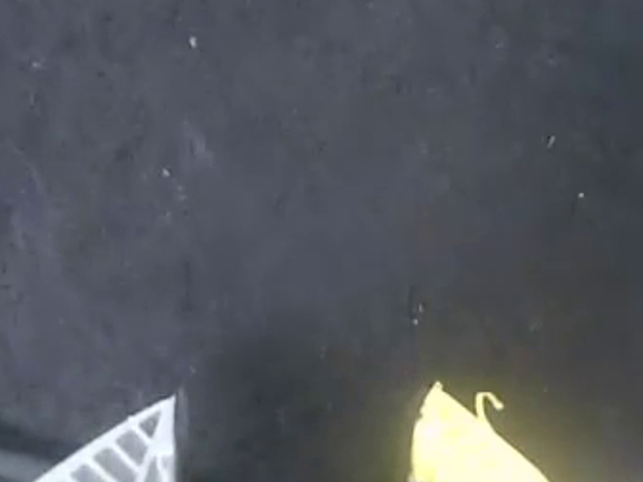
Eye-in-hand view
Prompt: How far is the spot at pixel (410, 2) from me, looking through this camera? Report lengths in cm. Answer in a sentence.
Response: It's 14.3 cm away.

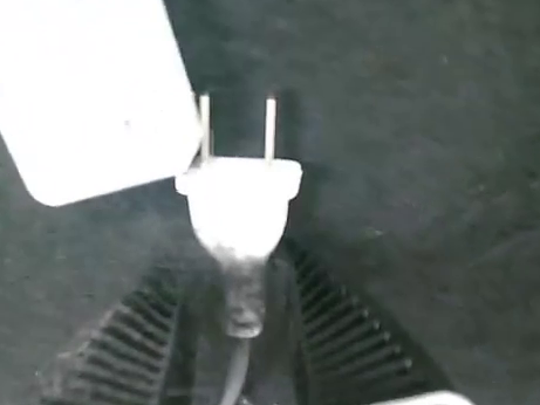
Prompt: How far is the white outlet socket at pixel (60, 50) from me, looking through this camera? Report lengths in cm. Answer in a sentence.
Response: It's 8.3 cm away.

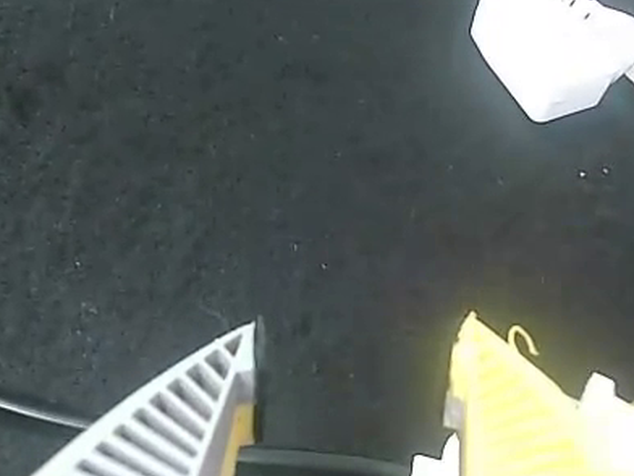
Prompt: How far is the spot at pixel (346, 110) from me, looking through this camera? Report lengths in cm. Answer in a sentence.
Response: It's 24.6 cm away.

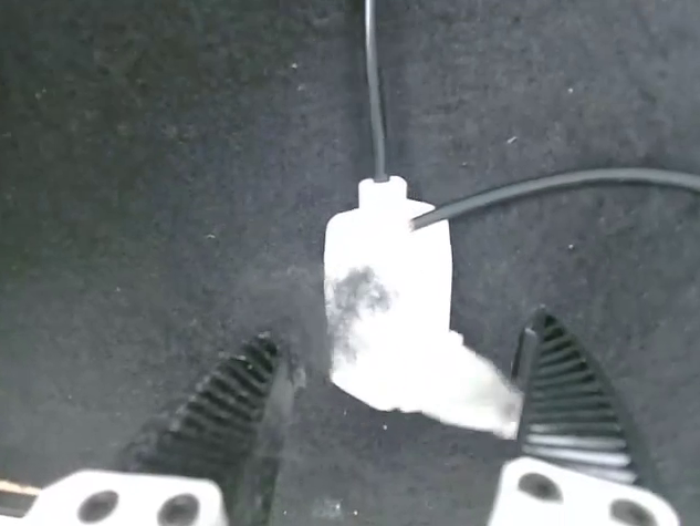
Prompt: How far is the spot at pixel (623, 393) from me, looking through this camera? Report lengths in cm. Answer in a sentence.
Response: It's 16.5 cm away.

